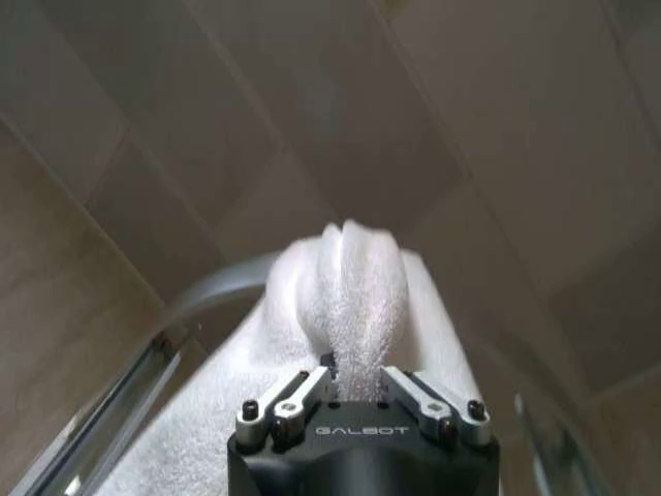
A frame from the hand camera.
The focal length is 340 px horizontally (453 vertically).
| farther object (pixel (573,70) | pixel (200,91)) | pixel (200,91) |
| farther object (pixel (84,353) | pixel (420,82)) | pixel (84,353) |
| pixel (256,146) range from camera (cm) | 82 |
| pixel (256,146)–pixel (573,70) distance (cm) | 69 |
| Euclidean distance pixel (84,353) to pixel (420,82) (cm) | 95 |
